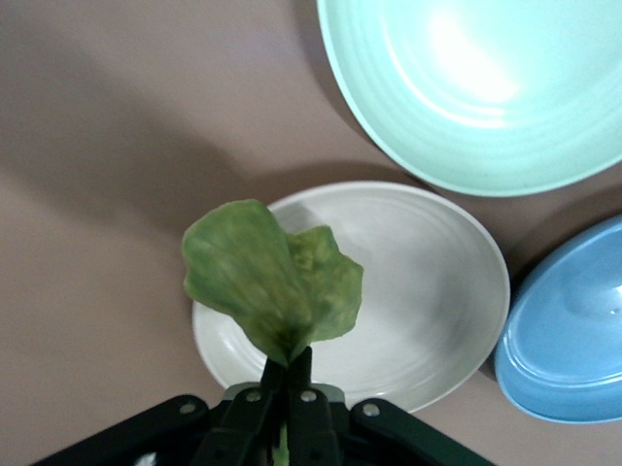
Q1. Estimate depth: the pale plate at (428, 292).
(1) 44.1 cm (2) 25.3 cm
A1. 2

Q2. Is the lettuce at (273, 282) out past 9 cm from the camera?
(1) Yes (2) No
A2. 1

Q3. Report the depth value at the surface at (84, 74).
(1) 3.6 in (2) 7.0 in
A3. 2

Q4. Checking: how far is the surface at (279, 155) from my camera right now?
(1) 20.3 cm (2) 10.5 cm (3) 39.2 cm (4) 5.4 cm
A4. 1

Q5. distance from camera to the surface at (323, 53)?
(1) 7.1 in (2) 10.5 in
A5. 1

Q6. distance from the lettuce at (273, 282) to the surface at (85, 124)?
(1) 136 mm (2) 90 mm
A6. 1

